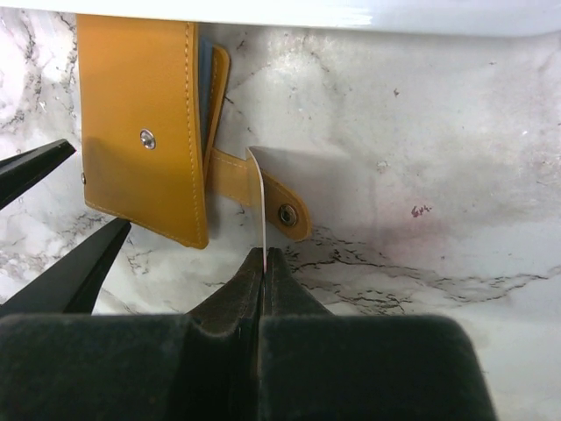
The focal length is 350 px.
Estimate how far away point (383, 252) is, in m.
0.143
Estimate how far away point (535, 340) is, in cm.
13.0
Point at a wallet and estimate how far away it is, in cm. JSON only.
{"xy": [154, 79], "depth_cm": 13.2}
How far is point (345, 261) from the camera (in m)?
0.153
